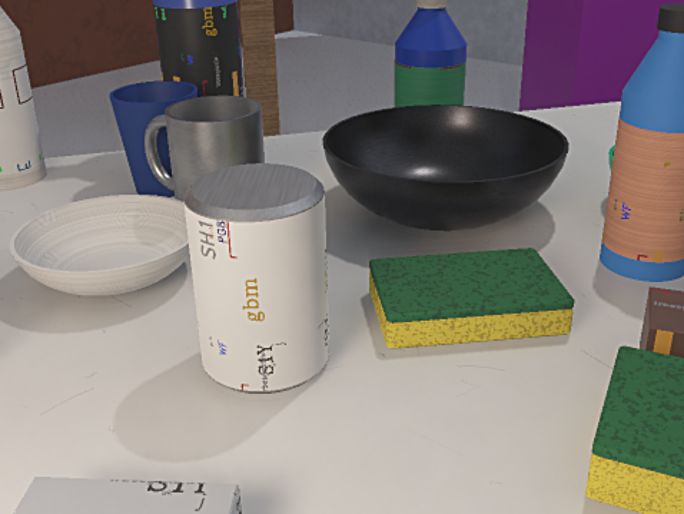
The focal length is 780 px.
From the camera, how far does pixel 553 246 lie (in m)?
0.588

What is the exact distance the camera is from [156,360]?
46.3 centimetres

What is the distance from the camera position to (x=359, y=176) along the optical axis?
1.871 ft

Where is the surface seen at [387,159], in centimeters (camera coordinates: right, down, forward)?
(4.0, -8.7, 70.0)

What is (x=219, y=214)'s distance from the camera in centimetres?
38.4

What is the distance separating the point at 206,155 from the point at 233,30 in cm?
18.6

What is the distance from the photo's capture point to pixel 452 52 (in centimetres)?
71.1

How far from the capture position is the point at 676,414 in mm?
361

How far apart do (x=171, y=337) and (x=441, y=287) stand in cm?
17.0

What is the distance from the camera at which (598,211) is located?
25.42 inches

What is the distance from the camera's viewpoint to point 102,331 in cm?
49.3

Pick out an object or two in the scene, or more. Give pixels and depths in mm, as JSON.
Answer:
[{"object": "bowl", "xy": [103, 244], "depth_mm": 590}]

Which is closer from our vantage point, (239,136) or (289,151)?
(239,136)

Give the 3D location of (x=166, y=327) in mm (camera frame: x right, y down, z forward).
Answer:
(-111, 44, 496)

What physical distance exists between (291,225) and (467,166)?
1.138 feet

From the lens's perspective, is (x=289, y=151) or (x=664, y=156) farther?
(x=289, y=151)

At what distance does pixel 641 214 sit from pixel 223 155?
0.297 metres
